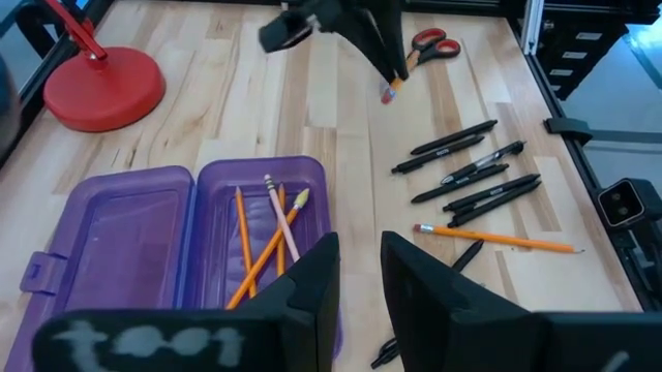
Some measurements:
proximity winner the spot at pixel [374, 193] vs the spot at pixel [318, 119] = The spot at pixel [374, 193].
closer: the spot at pixel [320, 309] or the spot at pixel [382, 78] = The spot at pixel [320, 309].
farther from lens, the spot at pixel [463, 135] or the spot at pixel [538, 250] = The spot at pixel [463, 135].
the spot at pixel [164, 95] camera depth = 476 millimetres.
Euclidean distance the spot at pixel [382, 78] to the spot at pixel [164, 95] = 322 millimetres.
the spot at pixel [538, 250] distance from the spot at pixel [318, 119] = 316 millimetres.
